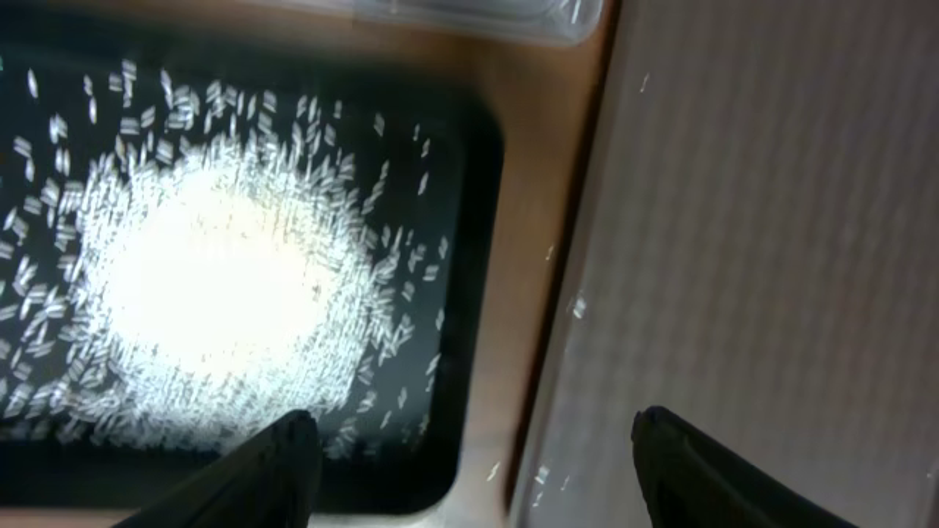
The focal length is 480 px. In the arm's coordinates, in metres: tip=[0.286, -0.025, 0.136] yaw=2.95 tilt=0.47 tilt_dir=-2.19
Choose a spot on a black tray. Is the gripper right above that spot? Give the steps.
Black tray: at (77, 475)
Spot straight below the gripper: (410, 322)
Error right in the picture ~ -0.144 m
Error up in the picture ~ -0.063 m
Picture right, in the arm's axes = (cos(yaw), sin(yaw)) = (cos(2.95), sin(2.95)) = (-0.982, 0.190)
Picture up, in the arm's axes = (-sin(yaw), cos(yaw)) = (-0.190, -0.982)
Move = error right * picture right + error up * picture up = -0.144 * (-0.982, 0.190) + (-0.063) * (-0.190, -0.982) = (0.153, 0.035) m
Goal = tip + move = (0.286, -0.025) + (0.153, 0.035) = (0.439, 0.010) m
Distance to move = sqrt(0.153**2 + 0.035**2) = 0.157 m
Lined up (within 0.02 m)? 0.157 >= 0.02, so no
